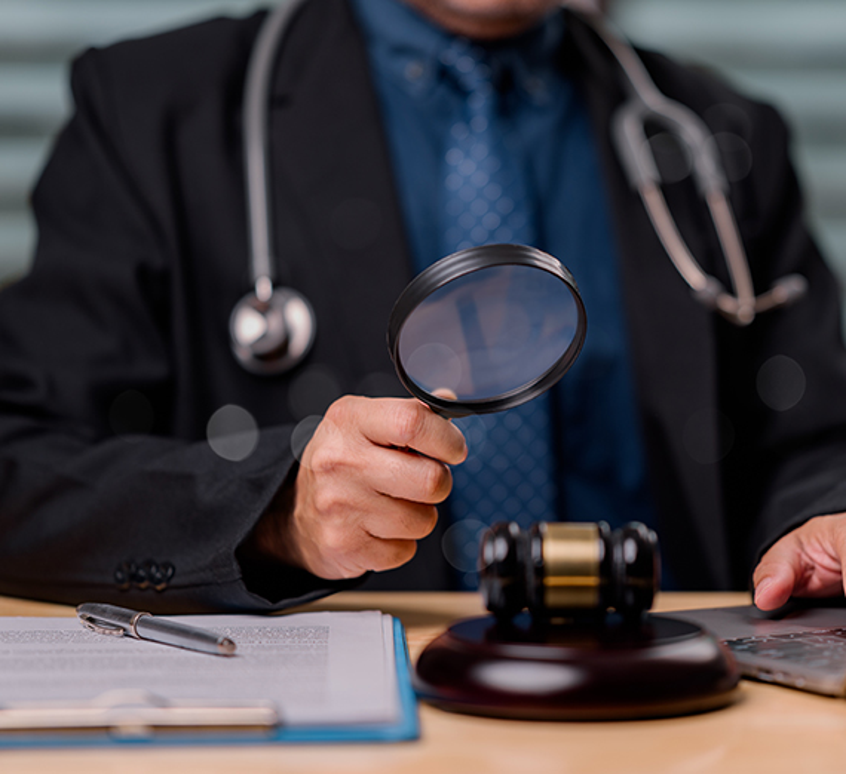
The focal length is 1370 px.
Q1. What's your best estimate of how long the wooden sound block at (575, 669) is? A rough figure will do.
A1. about 13 cm

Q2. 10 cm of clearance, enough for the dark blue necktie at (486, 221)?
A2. yes

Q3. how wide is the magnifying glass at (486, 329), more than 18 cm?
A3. no

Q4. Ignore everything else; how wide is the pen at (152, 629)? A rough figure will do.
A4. about 1 cm

